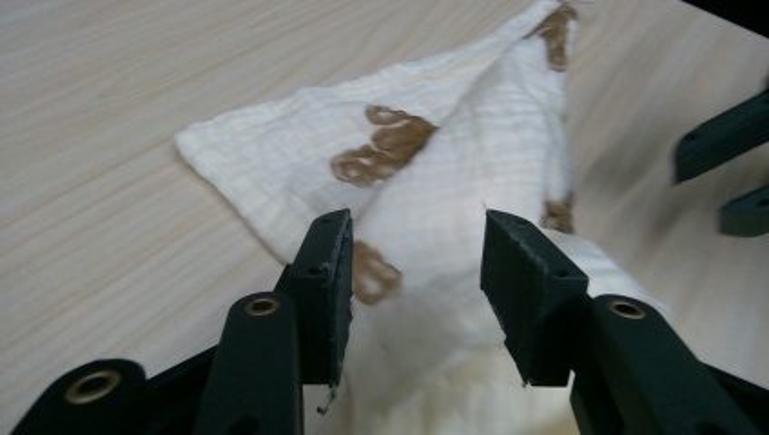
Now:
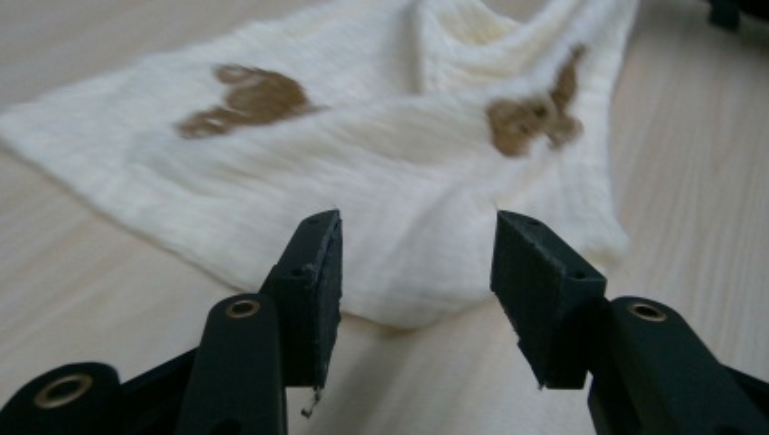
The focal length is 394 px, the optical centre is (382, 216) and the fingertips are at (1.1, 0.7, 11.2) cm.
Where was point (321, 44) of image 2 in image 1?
[459, 91]
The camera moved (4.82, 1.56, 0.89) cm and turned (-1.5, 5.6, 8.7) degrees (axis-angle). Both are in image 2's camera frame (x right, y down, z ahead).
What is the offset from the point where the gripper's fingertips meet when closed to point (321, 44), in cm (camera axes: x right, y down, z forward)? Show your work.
In image 1: (459, 91)
Lens distortion: small
Corrected for the turn = (459, 91) rotated by (1.5, -5.6, -8.7) degrees = (400, 74)
Shift in x = 400 - 321 = 79 px
Pixels from centre = 400 - 382 = 18 px
Depth = (focal length * move right - pixels from centre * move ahead) / shift = (394 * 4.82 - 18 * 0.89) / 79 = (1899.08 - 16.02) / 79 = 1883.06 / 79 = 23.8 cm
Right of the camera = (x - centre x) * depth / focal length = (321 - 382) * 23.8 / 394 = -3.7 cm
Down from the camera = (y - centre y) * depth / focal length = (44 - 216) * 23.8 / 394 = -10.4 cm
Offset = (right, down, depth) - fingertips = (-3.7, -10.4, 23.8) - (1.1, 0.7, 11.2) = (-4.8, -11.1, 12.6) cm
Would closing now pinch that exact spot? no
